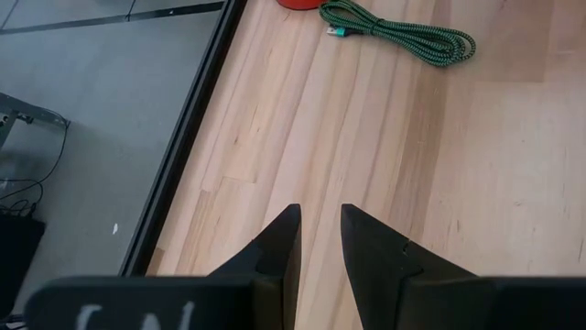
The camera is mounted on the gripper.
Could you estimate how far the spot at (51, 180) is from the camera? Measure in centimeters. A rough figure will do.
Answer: 208
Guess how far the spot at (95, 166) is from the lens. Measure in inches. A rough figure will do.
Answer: 75
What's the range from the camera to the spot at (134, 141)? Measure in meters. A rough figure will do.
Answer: 1.83
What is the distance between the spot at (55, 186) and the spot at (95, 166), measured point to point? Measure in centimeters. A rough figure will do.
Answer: 41
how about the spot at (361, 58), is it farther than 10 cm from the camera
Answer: yes
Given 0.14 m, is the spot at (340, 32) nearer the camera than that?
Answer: no
